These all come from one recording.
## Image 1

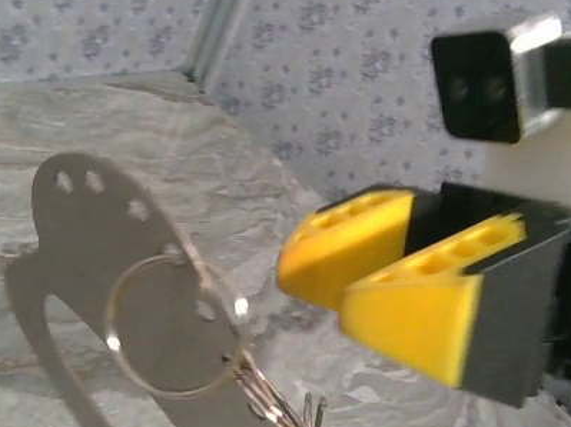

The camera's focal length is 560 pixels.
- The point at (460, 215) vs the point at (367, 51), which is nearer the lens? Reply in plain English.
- For the point at (460, 215) versus the point at (367, 51), closer to the camera is the point at (460, 215).
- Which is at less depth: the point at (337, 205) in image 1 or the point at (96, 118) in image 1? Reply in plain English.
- Comparing how far the point at (337, 205) in image 1 and the point at (96, 118) in image 1 are from the camera, the nearer is the point at (337, 205) in image 1.
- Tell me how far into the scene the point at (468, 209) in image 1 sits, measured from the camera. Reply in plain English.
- Relative to the camera, the point at (468, 209) in image 1 sits at a depth of 0.221 meters.
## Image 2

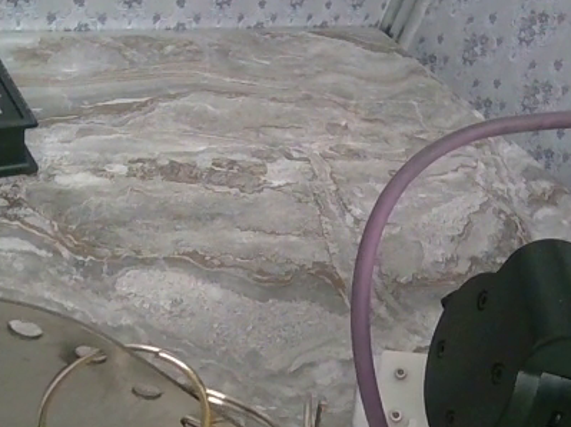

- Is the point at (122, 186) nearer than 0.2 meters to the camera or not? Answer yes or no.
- No
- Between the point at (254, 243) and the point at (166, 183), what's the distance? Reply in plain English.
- Straight-line distance, the point at (254, 243) to the point at (166, 183): 0.086 meters.
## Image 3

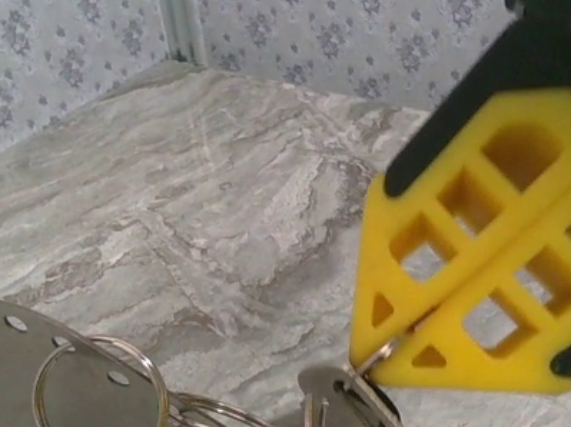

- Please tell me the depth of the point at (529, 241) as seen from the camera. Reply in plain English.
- The distance between the lens and the point at (529, 241) is 0.092 meters.
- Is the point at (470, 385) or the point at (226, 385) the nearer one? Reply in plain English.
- Of the two, the point at (470, 385) and the point at (226, 385), the one nearest the camera is the point at (470, 385).
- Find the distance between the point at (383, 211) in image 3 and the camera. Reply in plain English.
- The camera sees the point at (383, 211) in image 3 at a depth of 0.104 meters.
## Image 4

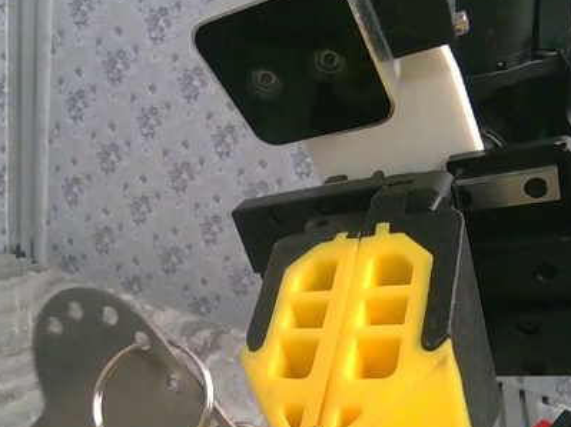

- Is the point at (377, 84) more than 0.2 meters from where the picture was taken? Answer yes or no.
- No
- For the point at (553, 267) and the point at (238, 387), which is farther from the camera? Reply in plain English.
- As for the point at (553, 267) and the point at (238, 387), the farther away is the point at (238, 387).
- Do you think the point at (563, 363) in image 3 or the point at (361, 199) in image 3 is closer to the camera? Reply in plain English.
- Depth-wise, of the point at (563, 363) in image 3 and the point at (361, 199) in image 3, the nearer is the point at (563, 363) in image 3.
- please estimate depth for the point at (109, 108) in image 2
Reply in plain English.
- The point at (109, 108) in image 2 has a depth from the camera of 0.499 meters.
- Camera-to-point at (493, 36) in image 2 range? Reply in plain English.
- The point at (493, 36) in image 2 sits 0.793 meters from the camera.
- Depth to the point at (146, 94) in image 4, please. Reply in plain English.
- The depth at the point at (146, 94) in image 4 is 0.799 meters.
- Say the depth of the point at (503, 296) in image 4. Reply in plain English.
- From the lens, the point at (503, 296) in image 4 is about 0.161 meters away.
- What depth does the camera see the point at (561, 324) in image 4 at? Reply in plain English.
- Along the camera's viewing axis, the point at (561, 324) in image 4 is 0.156 meters out.
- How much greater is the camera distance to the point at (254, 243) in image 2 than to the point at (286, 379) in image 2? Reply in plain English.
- The point at (254, 243) in image 2 is farther from the camera than the point at (286, 379) in image 2 by 0.082 meters.
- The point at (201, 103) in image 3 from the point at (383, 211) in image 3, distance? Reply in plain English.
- Taking depth into account, the point at (201, 103) in image 3 and the point at (383, 211) in image 3 are 0.642 meters apart.
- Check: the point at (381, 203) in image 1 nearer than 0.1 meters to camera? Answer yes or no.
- No
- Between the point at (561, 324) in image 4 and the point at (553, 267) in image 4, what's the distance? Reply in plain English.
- distance from the point at (561, 324) in image 4 to the point at (553, 267) in image 4 is roughly 0.018 meters
